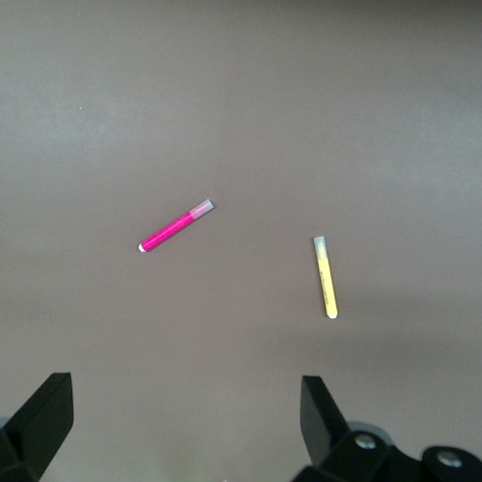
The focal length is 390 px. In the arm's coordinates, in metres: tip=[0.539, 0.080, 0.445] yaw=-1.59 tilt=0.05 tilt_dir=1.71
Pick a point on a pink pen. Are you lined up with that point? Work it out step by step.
Pink pen: pixel (206, 206)
Where the gripper would land: (219, 245)
Error right in the picture ≈ -0.019 m
Error up in the picture ≈ 0.062 m
Picture right, in the arm's axes = (cos(yaw), sin(yaw)) = (cos(-1.59), sin(-1.59)) = (-0.019, -1.000)
Picture up, in the arm's axes = (-sin(yaw), cos(yaw)) = (1.000, -0.019)
Move = error right · picture right + error up · picture up = -0.019 · (-0.019, -1.000) + 0.062 · (1.000, -0.019) = (0.062, 0.018) m
Goal = tip + move = (0.539, 0.080) + (0.062, 0.018) = (0.601, 0.098) m
Distance to move = √(0.062² + 0.018²) = 0.065 m
Lined up (within 0.02 m)? 0.065 ≥ 0.02, so no
